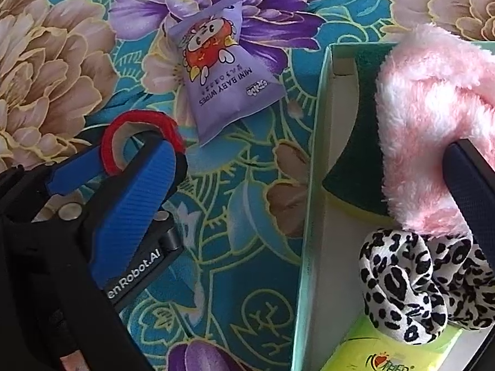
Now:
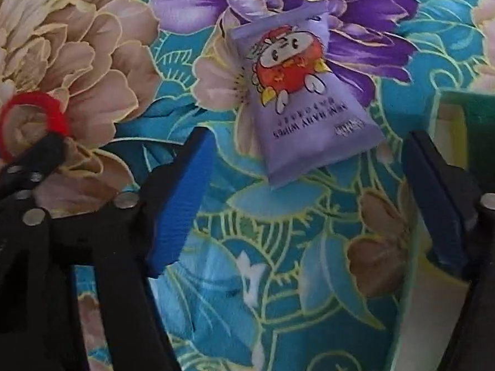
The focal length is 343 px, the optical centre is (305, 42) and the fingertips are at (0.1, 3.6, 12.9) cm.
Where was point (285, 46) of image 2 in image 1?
[205, 32]
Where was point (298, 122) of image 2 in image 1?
[215, 88]
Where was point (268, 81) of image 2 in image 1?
[193, 62]
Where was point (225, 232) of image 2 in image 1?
[168, 188]
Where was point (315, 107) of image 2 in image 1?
[227, 74]
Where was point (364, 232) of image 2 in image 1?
[280, 177]
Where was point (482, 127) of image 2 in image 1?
[371, 71]
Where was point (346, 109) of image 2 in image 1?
[252, 72]
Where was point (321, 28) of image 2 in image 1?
[234, 13]
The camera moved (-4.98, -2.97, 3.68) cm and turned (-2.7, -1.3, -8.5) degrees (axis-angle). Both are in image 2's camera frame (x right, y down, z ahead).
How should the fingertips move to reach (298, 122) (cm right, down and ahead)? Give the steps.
Match in image 1: (215, 88)
Lens distortion: small
With the camera's turn undone = (215, 88) rotated by (2.7, 1.3, 8.5) degrees = (219, 58)
Shift in x = 219 - 298 = -79 px
Pixels from centre = 219 - 305 = -86 px
Depth = (focal length × move right - pixels from centre × move ahead) / shift = (343 × (-4.98) - (-86) × 3.68) / (-79) = (-1708.14 - (-316.48)) / (-79) = -1391.66 / (-79) = 17.6 cm
Right of the camera = (x - centre x) × depth / focal length = (298 - 305) × 17.6 / 343 = -0.4 cm
Down from the camera = (y - centre y) × depth / focal length = (122 - 42) × 17.6 / 343 = 4.1 cm
From the fingertips = (right, down, depth) - fingertips = (-0.4, 4.1, 17.6) - (0.1, 3.6, 12.9) = (-0.5, 0.5, 4.7) cm
Between the fingers? no
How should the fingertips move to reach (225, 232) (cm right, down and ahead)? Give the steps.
Match in image 1: (168, 188)
Lens distortion: too large to triangulate
Depth by eye ≈ 15.1 cm
Right of the camera ≈ -4.1 cm
Down from the camera ≈ 9.7 cm
From the fingertips = (right, down, depth) - fingertips = (-4.1, 9.7, 15.1) - (0.1, 3.6, 12.9) = (-4.2, 6.1, 2.2) cm
Between the fingers? no
